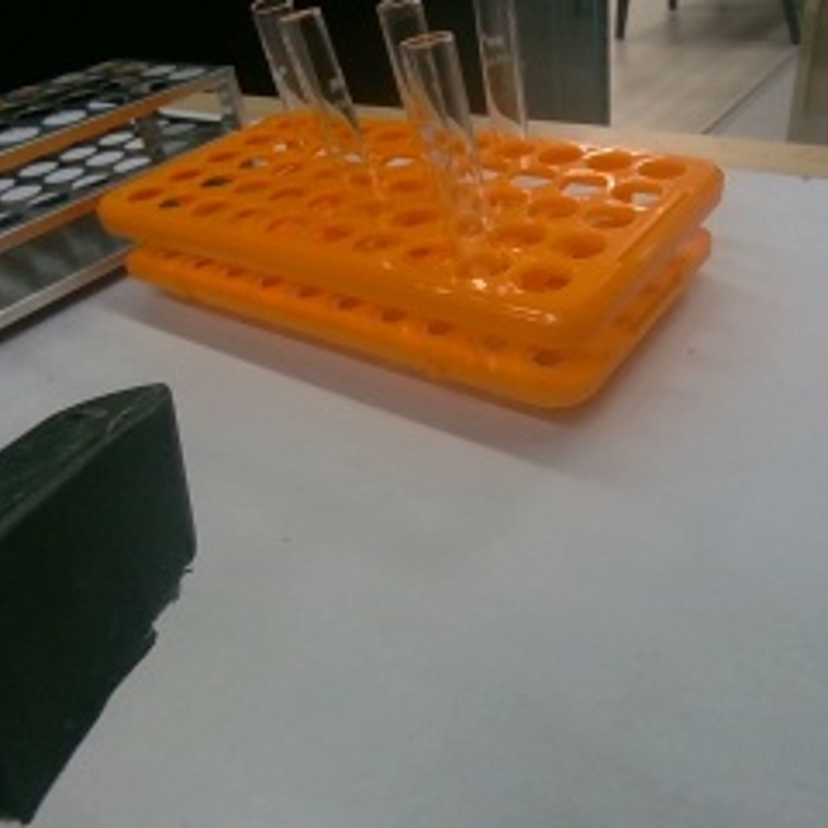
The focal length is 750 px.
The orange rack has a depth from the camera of 0.27 m.
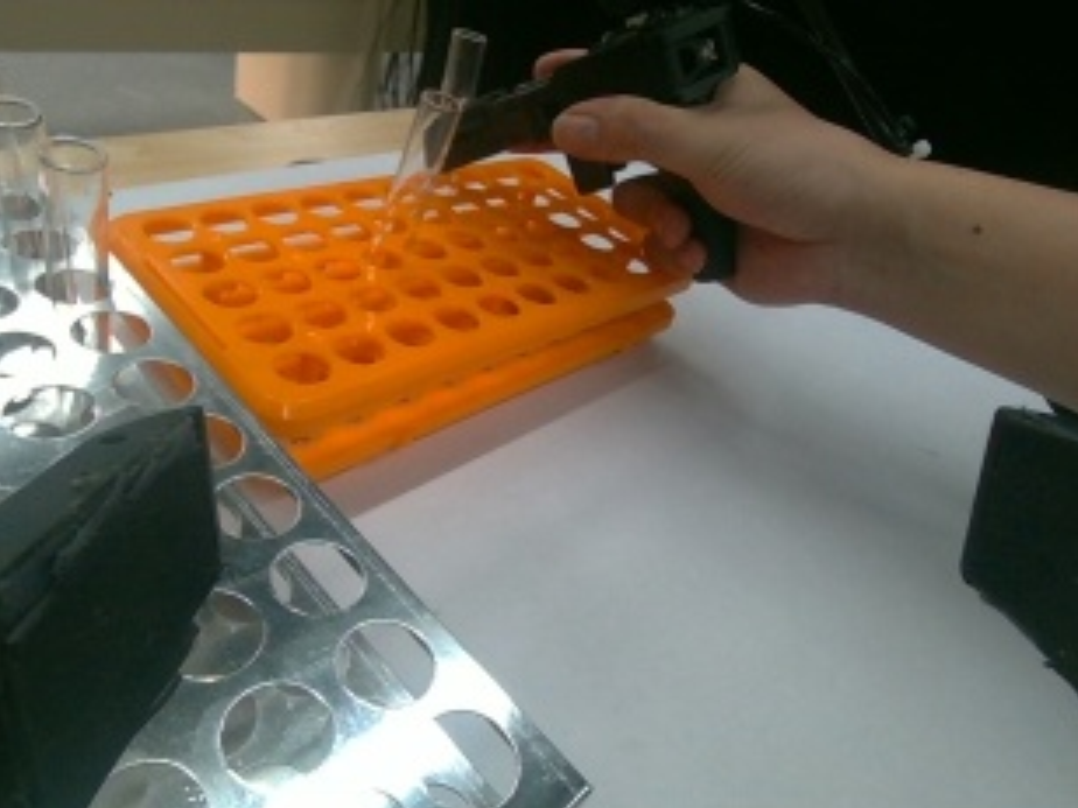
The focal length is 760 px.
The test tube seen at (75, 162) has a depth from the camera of 0.19 m.
